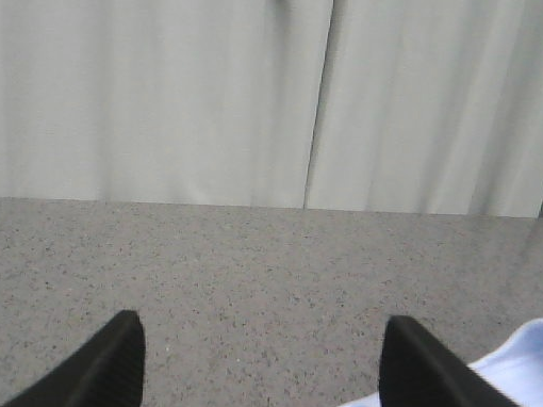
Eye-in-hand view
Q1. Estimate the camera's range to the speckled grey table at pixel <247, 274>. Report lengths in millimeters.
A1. ~516 millimeters.

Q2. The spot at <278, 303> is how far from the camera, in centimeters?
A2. ~47.8 centimeters.

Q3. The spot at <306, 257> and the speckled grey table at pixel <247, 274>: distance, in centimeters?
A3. ~8.1 centimeters.

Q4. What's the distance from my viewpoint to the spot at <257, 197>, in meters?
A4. ~0.684 meters.

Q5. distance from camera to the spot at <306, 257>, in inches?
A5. ~22.3 inches.

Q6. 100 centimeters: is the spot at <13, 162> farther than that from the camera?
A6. No.

